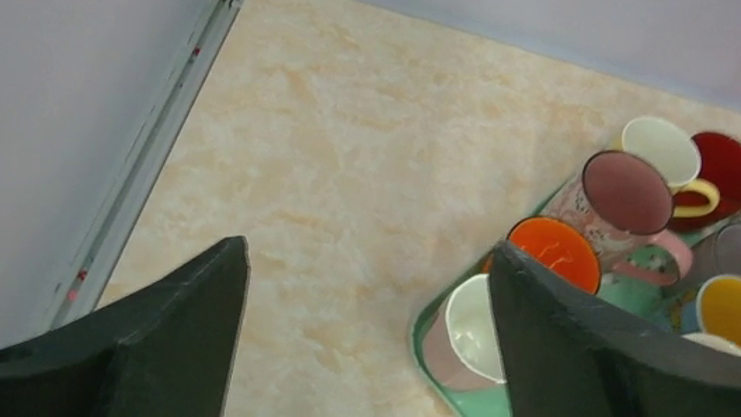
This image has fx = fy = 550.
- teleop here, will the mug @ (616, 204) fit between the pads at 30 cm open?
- Yes.
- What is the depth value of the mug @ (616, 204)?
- 48.0 cm.
